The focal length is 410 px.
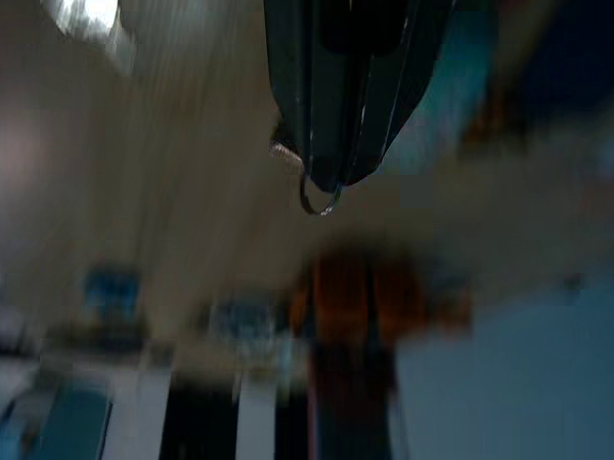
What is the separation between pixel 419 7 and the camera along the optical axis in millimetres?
64

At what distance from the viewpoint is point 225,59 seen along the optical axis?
0.770 ft

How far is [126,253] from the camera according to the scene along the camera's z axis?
0.444 meters

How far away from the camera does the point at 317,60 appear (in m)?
0.070

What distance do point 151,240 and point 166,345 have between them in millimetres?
437

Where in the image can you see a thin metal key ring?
(318, 199)

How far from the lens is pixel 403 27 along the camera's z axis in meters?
0.066

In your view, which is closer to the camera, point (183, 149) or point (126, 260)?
point (183, 149)

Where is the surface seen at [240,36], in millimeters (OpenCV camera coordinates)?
(-36, -107, 222)

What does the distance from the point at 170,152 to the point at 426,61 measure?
0.263m

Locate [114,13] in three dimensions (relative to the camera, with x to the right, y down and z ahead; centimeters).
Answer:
(-9.9, -11.1, 20.6)

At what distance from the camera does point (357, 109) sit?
0.078 metres

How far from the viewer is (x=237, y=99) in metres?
0.261

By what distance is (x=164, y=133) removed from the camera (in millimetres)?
284

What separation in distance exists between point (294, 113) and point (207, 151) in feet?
0.772

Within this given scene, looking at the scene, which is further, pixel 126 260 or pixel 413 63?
pixel 126 260

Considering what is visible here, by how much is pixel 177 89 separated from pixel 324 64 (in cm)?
20.8

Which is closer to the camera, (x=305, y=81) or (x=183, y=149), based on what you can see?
(x=305, y=81)
